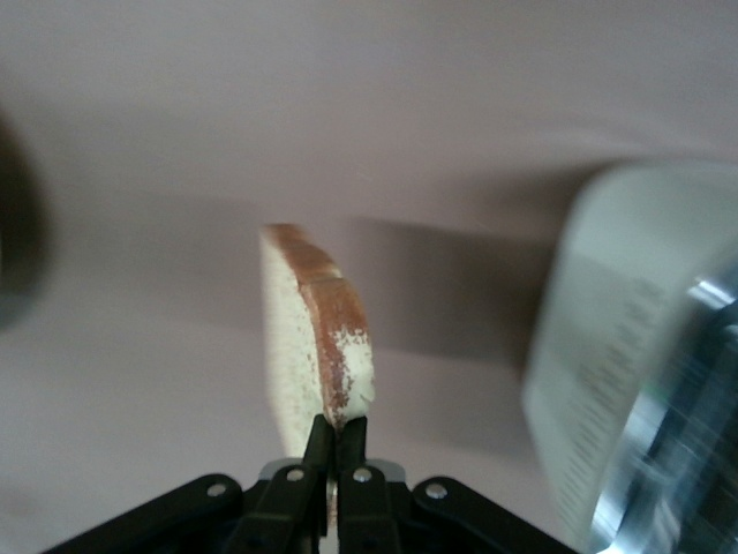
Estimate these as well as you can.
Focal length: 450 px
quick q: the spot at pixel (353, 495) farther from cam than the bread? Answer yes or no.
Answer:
no
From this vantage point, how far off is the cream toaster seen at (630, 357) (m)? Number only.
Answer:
0.207
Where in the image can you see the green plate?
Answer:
not in frame
